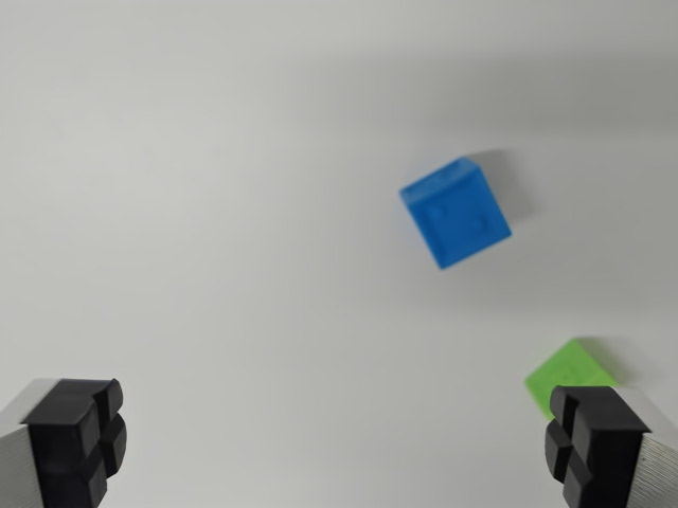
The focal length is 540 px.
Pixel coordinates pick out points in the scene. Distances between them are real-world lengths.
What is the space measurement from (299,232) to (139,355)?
171 mm

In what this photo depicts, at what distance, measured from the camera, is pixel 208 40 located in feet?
1.245

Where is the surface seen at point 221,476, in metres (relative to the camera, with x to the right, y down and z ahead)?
(-0.111, 0.197, 0.479)

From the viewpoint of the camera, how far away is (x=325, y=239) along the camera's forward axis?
419mm

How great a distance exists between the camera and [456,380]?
45.2 cm

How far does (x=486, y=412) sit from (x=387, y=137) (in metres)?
0.247

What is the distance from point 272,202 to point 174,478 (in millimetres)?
267

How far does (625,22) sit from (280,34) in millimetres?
240

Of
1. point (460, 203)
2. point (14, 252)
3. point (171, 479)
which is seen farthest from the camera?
point (171, 479)

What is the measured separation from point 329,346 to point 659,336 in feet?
0.878

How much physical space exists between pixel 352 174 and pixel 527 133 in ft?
0.431

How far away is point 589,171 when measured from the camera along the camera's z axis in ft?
1.321

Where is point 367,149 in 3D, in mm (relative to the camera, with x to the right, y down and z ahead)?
(15, -79, 399)

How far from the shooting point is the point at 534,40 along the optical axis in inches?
14.87

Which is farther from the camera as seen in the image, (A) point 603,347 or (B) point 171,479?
(B) point 171,479

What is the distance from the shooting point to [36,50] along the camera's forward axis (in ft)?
1.254

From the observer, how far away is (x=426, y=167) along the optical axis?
1.321ft

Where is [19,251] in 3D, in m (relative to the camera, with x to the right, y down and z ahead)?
(-0.256, -0.004, 0.423)

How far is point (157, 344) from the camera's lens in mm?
444

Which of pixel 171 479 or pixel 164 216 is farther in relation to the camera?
pixel 171 479

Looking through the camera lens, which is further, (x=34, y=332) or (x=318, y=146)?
(x=34, y=332)

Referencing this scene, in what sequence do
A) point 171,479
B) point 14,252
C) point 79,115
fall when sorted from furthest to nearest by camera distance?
point 171,479 → point 14,252 → point 79,115

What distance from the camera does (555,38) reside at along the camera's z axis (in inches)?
14.86
